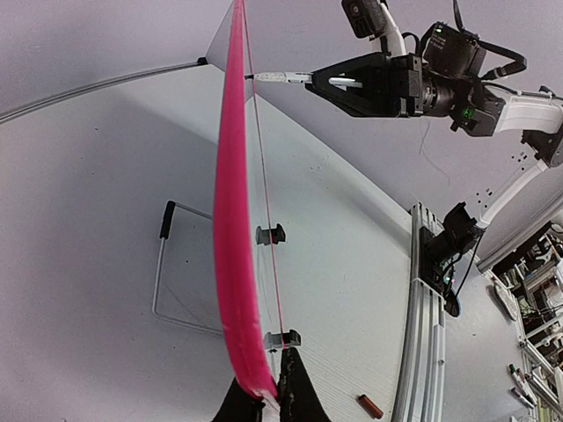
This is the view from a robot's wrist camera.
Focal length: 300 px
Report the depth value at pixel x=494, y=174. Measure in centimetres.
About 65.0 centimetres
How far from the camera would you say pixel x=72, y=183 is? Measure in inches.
About 12.8 inches
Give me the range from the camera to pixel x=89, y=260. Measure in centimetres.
About 28.0 centimetres
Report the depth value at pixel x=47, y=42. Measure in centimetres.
About 33.5 centimetres
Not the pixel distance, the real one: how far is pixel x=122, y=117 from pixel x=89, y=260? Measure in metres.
About 0.284 metres
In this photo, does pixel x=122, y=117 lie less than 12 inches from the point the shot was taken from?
No
